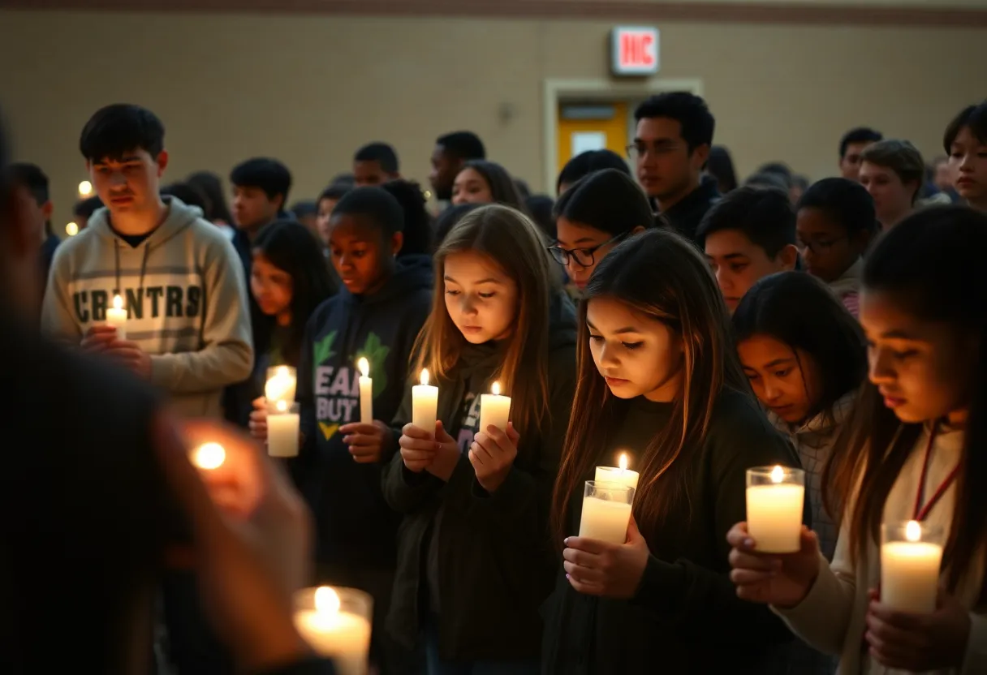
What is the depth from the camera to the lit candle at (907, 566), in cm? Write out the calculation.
Opposite edges: (911, 519), (911, 612)
Actual span across the view ≈ 12.3 cm
Apparent span = 612 - 519 = 93 px
Focal length ≈ 1060 px
Depth = focal length · actual span / apparent span = 1060 · 12.3 / 93 = 140.2 cm
